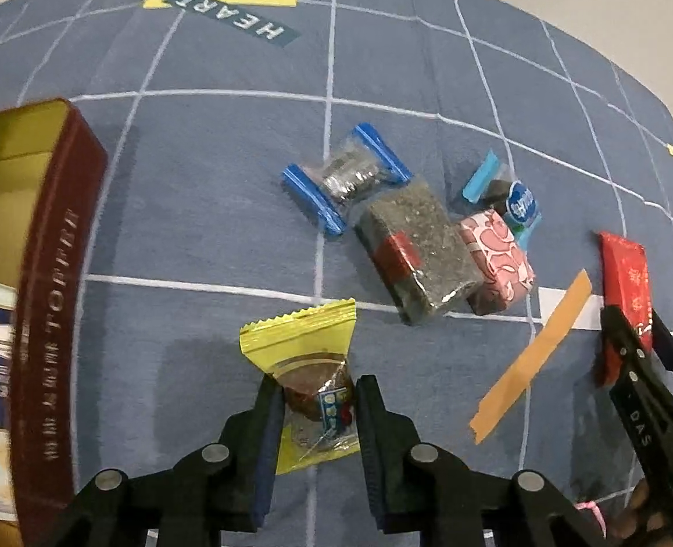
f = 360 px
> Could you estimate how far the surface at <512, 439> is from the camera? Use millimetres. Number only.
166
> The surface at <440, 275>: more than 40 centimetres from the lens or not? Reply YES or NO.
NO
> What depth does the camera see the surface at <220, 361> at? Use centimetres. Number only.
15.4
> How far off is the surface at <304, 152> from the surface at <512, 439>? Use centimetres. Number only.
19.9
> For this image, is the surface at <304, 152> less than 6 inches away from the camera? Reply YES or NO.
NO
